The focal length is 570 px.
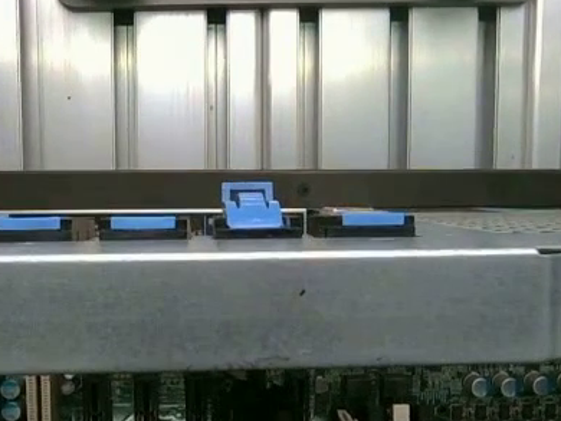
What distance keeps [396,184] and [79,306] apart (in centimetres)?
18.2

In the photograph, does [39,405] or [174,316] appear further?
[39,405]

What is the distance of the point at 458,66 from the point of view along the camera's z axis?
25.6 cm

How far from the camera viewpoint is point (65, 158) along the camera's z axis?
0.23 m

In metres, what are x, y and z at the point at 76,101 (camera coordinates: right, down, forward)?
(-0.087, -0.047, 0.235)

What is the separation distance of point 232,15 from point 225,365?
19.6 cm

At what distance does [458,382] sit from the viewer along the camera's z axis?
9.49 inches

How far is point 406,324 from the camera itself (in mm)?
81

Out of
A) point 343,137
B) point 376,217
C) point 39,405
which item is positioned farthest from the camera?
point 343,137

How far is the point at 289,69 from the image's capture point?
0.25 m

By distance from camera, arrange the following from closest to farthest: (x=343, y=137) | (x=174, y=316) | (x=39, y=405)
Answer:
(x=174, y=316), (x=39, y=405), (x=343, y=137)

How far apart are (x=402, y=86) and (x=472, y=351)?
0.19m

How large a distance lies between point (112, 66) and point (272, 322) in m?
0.19

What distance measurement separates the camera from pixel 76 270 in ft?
0.25

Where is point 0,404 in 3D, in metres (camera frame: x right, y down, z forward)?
(-0.111, 0.077, 0.213)

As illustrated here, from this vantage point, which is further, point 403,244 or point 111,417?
point 111,417

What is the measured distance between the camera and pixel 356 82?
0.25m

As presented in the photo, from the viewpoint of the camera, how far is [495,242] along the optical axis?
0.09 m

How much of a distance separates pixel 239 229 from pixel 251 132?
0.488 ft

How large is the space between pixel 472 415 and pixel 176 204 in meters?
0.15

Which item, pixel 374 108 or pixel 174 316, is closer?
pixel 174 316

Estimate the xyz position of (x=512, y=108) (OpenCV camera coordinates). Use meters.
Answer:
(0.102, -0.045, 0.259)

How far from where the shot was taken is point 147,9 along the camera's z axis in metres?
0.24
